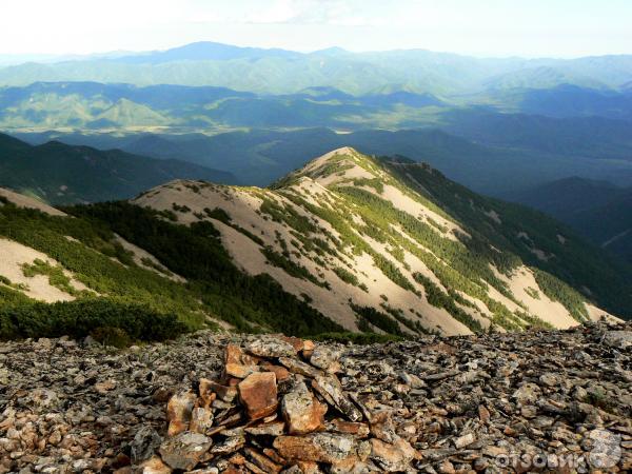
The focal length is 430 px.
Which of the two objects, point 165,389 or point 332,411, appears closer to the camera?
point 332,411

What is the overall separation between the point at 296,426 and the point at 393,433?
10.3 feet

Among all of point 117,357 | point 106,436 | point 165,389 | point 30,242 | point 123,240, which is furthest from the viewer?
point 123,240

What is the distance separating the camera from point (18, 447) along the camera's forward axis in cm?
1316

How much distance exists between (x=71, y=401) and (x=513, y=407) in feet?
53.5

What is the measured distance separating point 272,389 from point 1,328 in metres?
25.2

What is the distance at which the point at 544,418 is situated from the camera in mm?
14172

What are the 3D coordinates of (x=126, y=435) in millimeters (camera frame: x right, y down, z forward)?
(-6049, 6352, 13828)

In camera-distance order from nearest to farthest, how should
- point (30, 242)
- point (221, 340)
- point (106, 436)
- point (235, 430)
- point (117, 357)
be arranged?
point (235, 430), point (106, 436), point (117, 357), point (221, 340), point (30, 242)

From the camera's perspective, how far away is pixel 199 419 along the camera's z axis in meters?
12.1

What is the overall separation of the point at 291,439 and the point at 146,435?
4.50m

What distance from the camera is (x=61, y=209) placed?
68688 mm

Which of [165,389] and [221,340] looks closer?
[165,389]

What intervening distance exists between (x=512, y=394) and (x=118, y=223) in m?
66.9

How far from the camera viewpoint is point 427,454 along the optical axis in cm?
1245

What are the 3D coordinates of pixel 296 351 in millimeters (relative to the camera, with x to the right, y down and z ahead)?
(-737, 4321, 16344)

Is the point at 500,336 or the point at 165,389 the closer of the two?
the point at 165,389

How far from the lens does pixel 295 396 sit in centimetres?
1258

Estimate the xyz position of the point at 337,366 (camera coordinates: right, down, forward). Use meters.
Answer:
(0.82, 4.90, 16.42)

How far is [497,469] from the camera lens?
11.7m

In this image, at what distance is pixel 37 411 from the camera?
602 inches

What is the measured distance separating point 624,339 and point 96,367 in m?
27.6

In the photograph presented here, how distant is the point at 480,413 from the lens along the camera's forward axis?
14.4m
